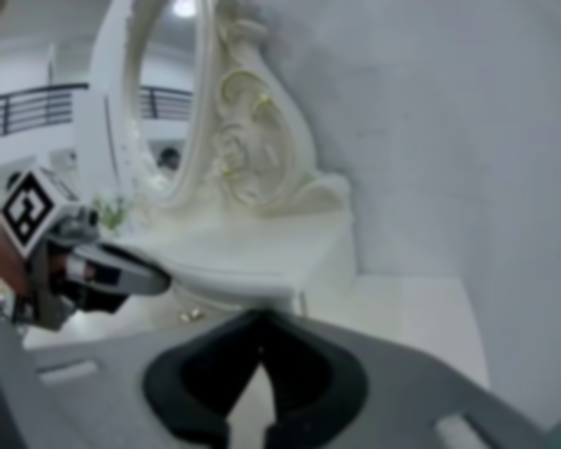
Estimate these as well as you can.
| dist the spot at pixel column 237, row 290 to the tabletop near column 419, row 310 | 16.7 cm |
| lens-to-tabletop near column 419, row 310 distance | 14.3 cm |
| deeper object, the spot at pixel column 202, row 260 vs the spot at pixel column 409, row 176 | The spot at pixel column 409, row 176 |
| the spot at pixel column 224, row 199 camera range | 28.3 cm |
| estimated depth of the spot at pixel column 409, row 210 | 17.5 cm |
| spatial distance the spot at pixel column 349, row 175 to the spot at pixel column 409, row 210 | 7.7 cm |
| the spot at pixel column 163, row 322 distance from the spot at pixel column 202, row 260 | 14.6 cm |
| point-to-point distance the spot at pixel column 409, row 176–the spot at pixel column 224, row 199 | 25.2 cm |
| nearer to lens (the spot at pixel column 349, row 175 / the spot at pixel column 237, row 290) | The spot at pixel column 237, row 290 |
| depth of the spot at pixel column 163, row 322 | 19.3 cm |
